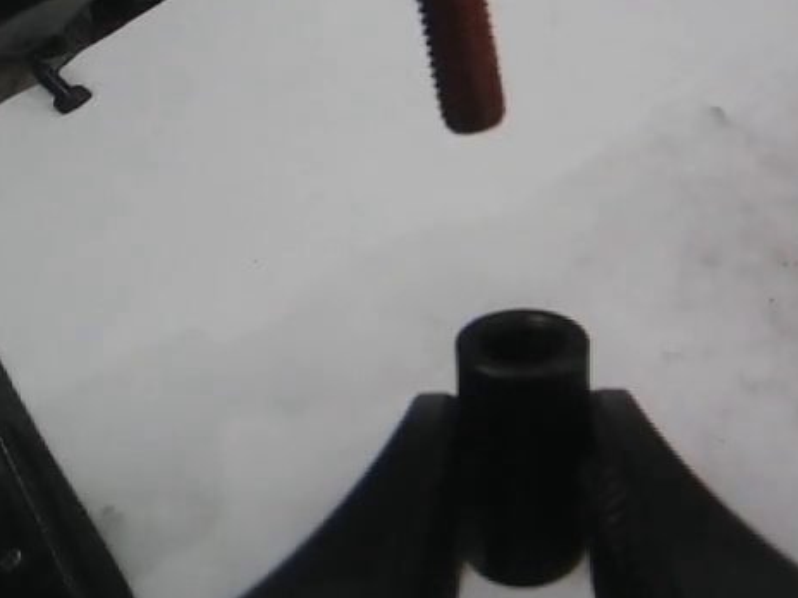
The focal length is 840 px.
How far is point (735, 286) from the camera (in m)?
0.328
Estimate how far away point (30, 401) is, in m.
0.386
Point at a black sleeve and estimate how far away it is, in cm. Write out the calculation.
Location: (525, 439)
Opposite edges: (523, 310), (523, 586)
Span in pixels = 586 - 310 = 276 px
Actual span ≈ 3.7 cm
Distance from the camera = focal length × actual span / span in pixels = 840 × 3.7 / 276 = 11.3 cm
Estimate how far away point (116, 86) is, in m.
0.551
